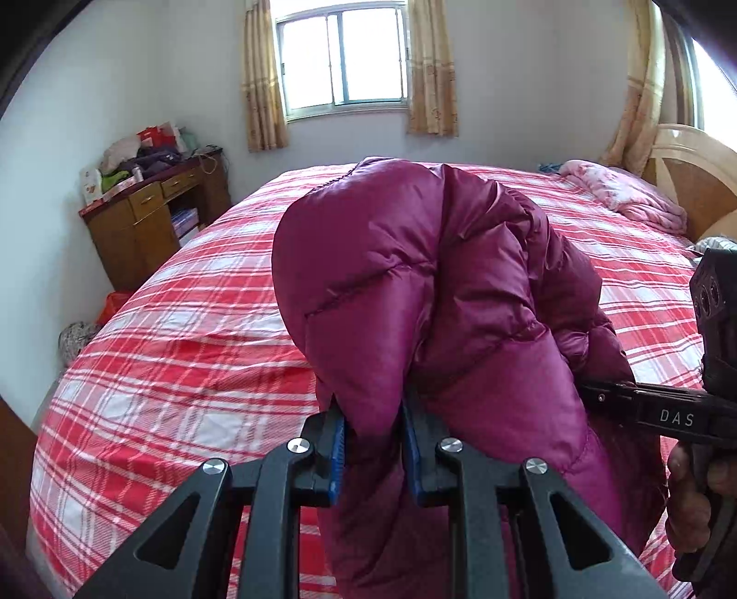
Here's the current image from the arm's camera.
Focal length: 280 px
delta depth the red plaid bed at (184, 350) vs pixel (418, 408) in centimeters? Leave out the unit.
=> 20.8
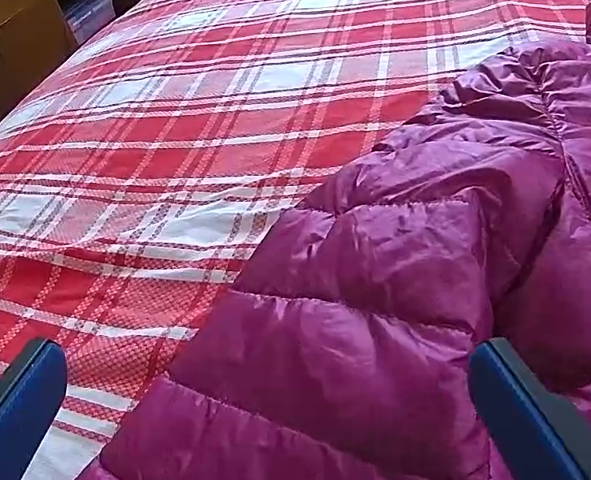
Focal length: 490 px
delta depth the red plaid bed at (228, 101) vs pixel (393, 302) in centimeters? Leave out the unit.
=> 22.7
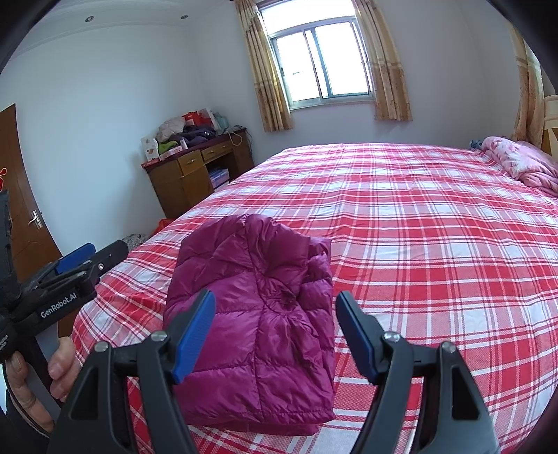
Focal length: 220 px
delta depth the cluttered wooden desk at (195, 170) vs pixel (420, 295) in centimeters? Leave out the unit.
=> 158.7
